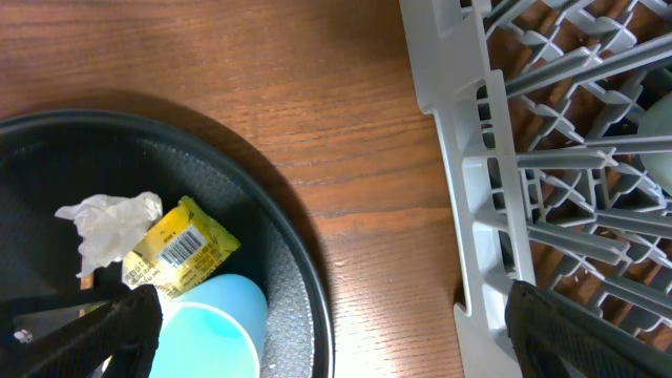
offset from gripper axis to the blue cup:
9.3 centimetres left; 13.9 centimetres down
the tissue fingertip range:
19.8 centimetres
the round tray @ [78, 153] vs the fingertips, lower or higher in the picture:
higher
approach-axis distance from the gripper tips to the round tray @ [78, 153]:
17.4 centimetres
